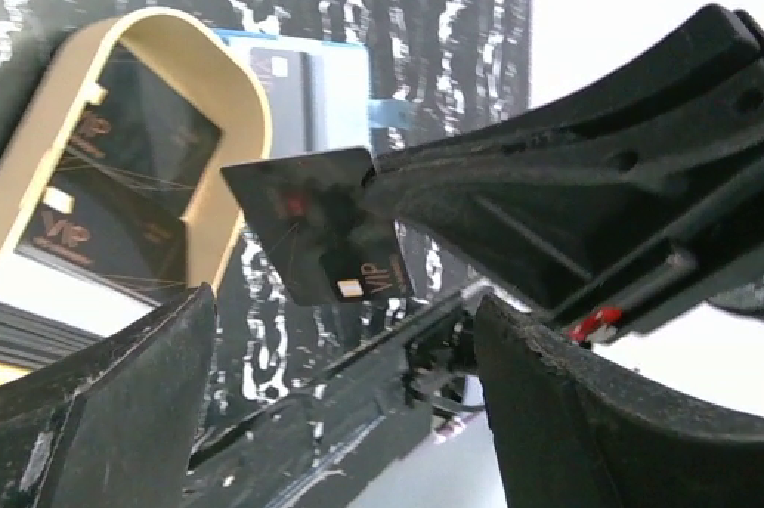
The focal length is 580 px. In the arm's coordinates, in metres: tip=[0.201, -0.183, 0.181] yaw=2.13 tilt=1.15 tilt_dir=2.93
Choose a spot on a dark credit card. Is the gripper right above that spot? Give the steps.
Dark credit card: at (318, 226)
Spot straight below the gripper: (51, 237)
Offset right in the image: about 0.052 m
Offset up in the image: about 0.005 m
Image right, in the arm's axes = (cos(yaw), sin(yaw)) = (cos(2.13), sin(2.13)) = (-0.531, 0.848)
Image up, in the arm's axes = (-sin(yaw), cos(yaw)) = (-0.848, -0.531)
Move = offset right * image right + offset up * image up = 0.052 * (-0.531, 0.848) + 0.005 * (-0.848, -0.531) = (-0.032, 0.041) m
Goal = tip + move = (0.201, -0.183) + (-0.032, 0.041) = (0.169, -0.142) m
Distance to move = sqrt((-0.032)^2 + 0.041^2) = 0.052 m
Lined up (within 0.02 m)? 0.052 >= 0.02, so no
